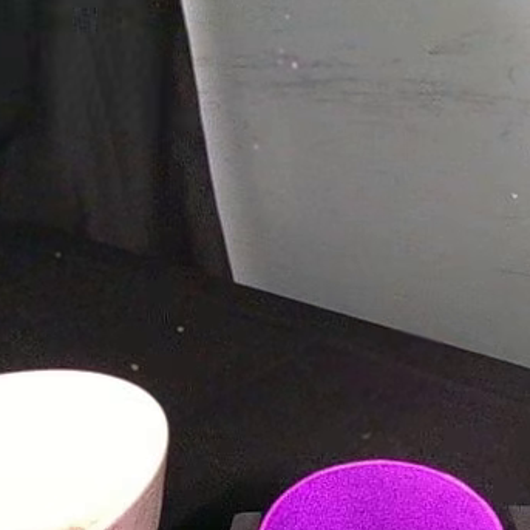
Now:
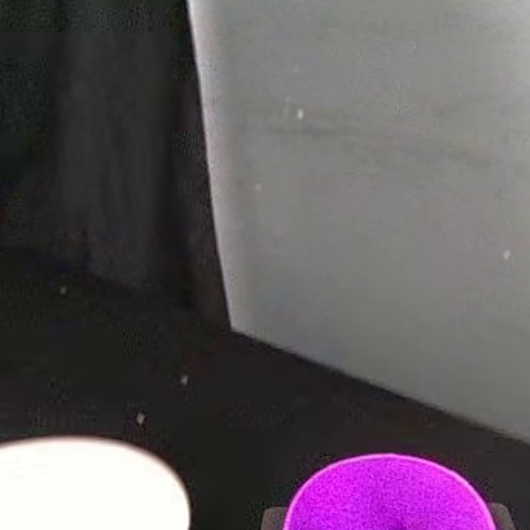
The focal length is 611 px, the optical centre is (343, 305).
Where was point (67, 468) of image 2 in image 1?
[40, 400]
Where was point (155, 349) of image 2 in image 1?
[149, 303]
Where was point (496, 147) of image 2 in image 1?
[500, 82]
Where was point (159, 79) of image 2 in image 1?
[147, 36]
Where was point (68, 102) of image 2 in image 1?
[54, 65]
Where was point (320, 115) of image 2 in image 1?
[315, 63]
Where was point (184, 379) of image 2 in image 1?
[180, 328]
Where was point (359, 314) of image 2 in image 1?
[365, 271]
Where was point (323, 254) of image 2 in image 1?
[325, 210]
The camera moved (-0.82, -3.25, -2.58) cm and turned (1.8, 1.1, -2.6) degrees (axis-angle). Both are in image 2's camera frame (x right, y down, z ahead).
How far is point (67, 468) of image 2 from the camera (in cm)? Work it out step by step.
Same point in image 1: (40, 400)
Lens distortion: small
Corrected for the turn = (40, 400) rotated by (-1.8, -1.1, 2.6) degrees = (19, 406)
Shift in y = 406 − 468 = -62 px
Pixels from centre = 406 − 305 = 101 px
Depth = (focal length × move down − pixels from centre × move ahead) ÷ shift = (611 × (-3.25) − 101 × (-2.58)) ÷ (-62) = (-1985.75 − (-260.58)) ÷ (-62) = -1725.17 ÷ (-62) = 27.8 cm
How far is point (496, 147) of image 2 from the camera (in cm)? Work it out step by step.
Same point in image 1: (500, 82)
Lens distortion: small
Corrected for the turn = (500, 82) rotated by (-1.8, -1.1, 2.6) degrees = (495, 111)
Shift in y = 111 − 147 = -36 px
Pixels from centre = 111 − 305 = -194 px
Depth = (focal length × move down − pixels from centre × move ahead) ÷ shift = (611 × (-3.25) − (-194) × (-2.58)) ÷ (-36) = (-1985.75 − 500.52) ÷ (-36) = -2486.27 ÷ (-36) = 69.1 cm
